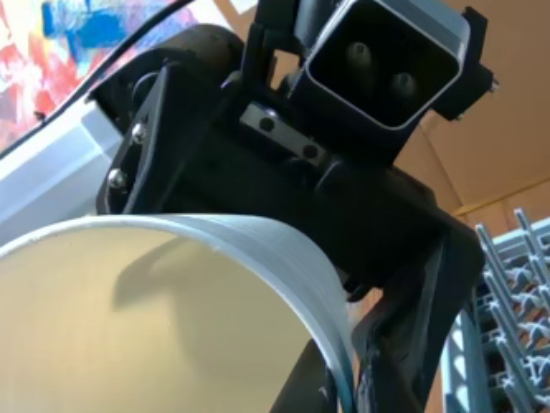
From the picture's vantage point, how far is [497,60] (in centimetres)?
78.0

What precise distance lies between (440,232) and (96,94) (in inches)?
7.40

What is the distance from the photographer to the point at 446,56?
0.161 m

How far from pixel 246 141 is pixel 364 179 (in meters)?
0.049

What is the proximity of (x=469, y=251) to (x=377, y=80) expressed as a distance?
76mm

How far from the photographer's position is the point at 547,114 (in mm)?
798

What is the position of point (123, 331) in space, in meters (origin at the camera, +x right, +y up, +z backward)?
(-0.032, -0.027, -0.121)

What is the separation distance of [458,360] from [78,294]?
1.622ft

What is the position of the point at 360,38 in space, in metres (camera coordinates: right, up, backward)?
(0.028, 0.054, -0.169)

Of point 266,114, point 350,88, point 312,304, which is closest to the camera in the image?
point 312,304

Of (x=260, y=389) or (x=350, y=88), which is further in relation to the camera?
(x=350, y=88)

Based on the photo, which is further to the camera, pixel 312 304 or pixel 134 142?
pixel 134 142

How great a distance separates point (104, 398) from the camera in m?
0.119

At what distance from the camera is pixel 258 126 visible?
0.684ft

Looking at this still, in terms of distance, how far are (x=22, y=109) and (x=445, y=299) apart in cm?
101.7

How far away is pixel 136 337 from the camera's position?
0.402 ft

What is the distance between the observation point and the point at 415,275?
8.02 inches

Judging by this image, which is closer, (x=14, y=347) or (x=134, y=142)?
(x=14, y=347)

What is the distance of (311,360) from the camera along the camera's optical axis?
3.38 inches

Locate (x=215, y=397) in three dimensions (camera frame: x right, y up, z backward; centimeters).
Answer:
(-1.3, -4.4, -12.9)

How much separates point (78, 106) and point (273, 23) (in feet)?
0.373

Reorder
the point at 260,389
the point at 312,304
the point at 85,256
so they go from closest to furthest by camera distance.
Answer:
the point at 312,304 < the point at 85,256 < the point at 260,389

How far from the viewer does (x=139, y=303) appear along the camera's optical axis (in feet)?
0.399
